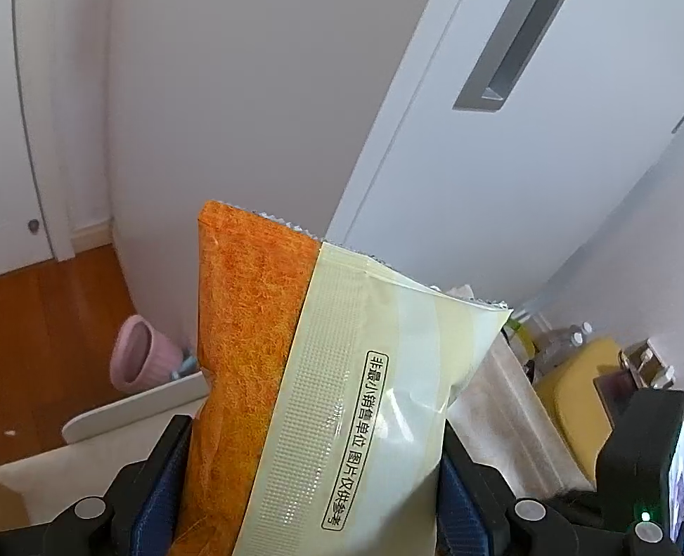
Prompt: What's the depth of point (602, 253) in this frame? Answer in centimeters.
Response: 118.4cm

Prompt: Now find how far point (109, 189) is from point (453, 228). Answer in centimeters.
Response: 100.1cm

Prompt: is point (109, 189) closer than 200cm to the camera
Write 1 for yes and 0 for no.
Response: 1

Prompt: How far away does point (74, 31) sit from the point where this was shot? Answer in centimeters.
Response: 65.0cm

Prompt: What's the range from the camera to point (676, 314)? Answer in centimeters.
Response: 100.9cm

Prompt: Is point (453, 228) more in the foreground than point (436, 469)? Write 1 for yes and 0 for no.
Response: 0

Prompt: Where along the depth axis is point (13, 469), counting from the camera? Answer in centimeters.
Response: 17.6cm

